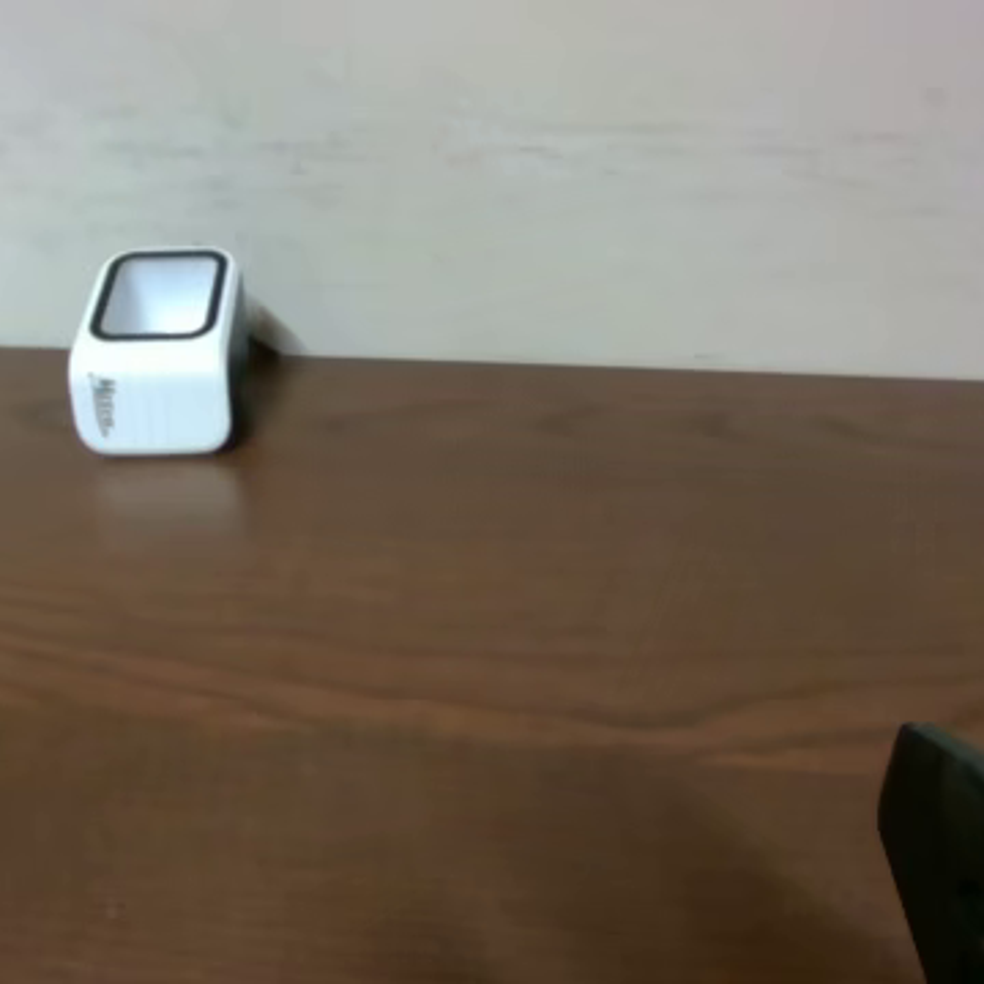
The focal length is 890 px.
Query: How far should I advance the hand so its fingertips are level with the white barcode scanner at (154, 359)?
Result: About 38.9 cm along the axis.
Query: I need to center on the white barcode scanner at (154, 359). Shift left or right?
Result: Left, as far as I can tell.
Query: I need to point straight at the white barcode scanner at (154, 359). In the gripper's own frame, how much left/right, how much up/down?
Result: Move the gripper 14.8 cm left and 6.4 cm down.
